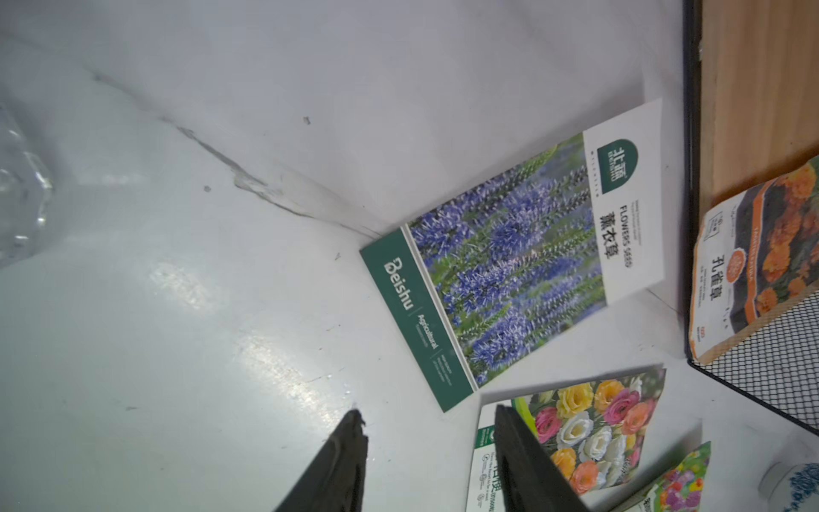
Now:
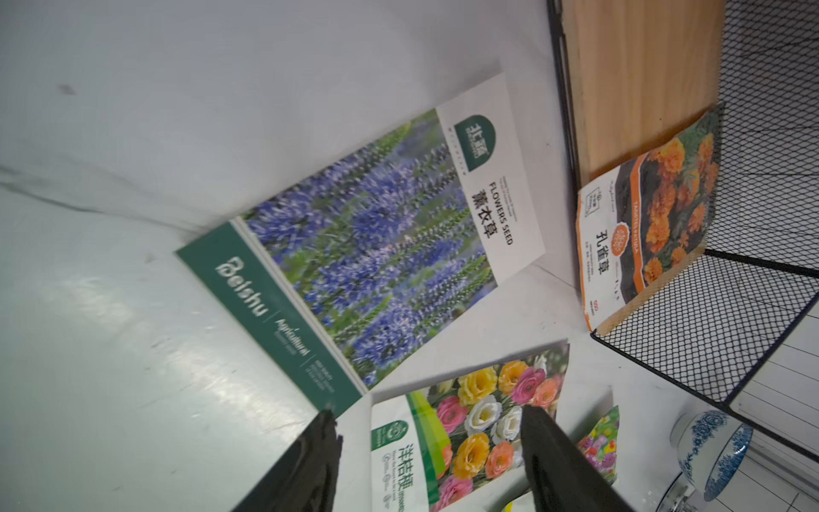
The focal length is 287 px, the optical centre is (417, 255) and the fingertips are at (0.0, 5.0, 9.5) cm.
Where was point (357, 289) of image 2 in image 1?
[484, 295]
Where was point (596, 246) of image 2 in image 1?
[711, 271]
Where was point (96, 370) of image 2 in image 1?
[287, 346]
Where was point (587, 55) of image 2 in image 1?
[724, 80]
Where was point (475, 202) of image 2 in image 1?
[602, 223]
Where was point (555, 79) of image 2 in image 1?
[682, 103]
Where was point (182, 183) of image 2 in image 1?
[370, 194]
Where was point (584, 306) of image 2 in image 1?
[690, 332]
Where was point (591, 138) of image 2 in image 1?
[718, 162]
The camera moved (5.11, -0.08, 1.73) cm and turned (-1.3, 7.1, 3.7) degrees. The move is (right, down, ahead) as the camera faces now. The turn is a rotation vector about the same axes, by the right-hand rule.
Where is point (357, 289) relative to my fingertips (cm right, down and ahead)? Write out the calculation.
Match in image 1: (484, 295)
Lens distortion: small
Without the rotation = (484, 295) rotated by (1.3, -7.1, -3.7) degrees = (449, 284)
Shift in x = 449 - 357 = 92 px
Pixels from centre = 449 - 417 = 32 px
Depth = (focal length * move right - pixels from centre * move ahead) / shift = (287 * 5.11 - 32 * 1.73) / 92 = (1466.57 - 55.36) / 92 = 1411.21 / 92 = 15.3 cm
Right of the camera = (x - centre x) * depth / focal length = (357 - 417) * 15.3 / 287 = -3.2 cm
Down from the camera = (y - centre y) * depth / focal length = (289 - 255) * 15.3 / 287 = 1.8 cm
From the fingertips = (right, down, depth) - fingertips = (-3.2, 1.8, 15.3) - (0.0, 5.0, 9.5) = (-3.2, -3.2, 5.8) cm
Is that point where the fingertips would close? no
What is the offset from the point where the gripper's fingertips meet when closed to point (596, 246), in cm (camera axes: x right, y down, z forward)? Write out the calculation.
Match in image 1: (711, 271)
Lens distortion: small
Without the rotation = (711, 271) rotated by (1.3, -7.1, -3.7) degrees = (646, 247)
Shift in x = 646 - 596 = 50 px
Pixels from centre = 646 - 417 = 229 px
Depth = (focal length * move right - pixels from centre * move ahead) / shift = (287 * 5.11 - 229 * 1.73) / 50 = (1466.57 - 396.17) / 50 = 1070.4 / 50 = 21.4 cm
Right of the camera = (x - centre x) * depth / focal length = (596 - 417) * 21.4 / 287 = 13.3 cm
Down from the camera = (y - centre y) * depth / focal length = (246 - 255) * 21.4 / 287 = -0.7 cm
From the fingertips = (right, down, depth) - fingertips = (13.3, -0.7, 21.4) - (0.0, 5.0, 9.5) = (13.3, -5.7, 11.9) cm
Is that point where the fingertips would close? no
